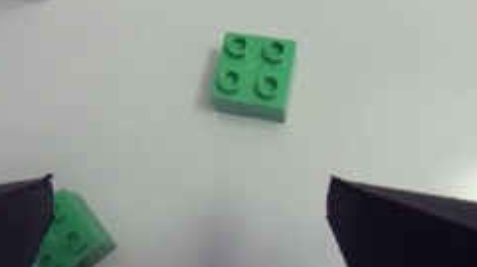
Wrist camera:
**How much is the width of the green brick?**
approx. 3.3cm

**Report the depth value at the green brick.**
approx. 18.7cm

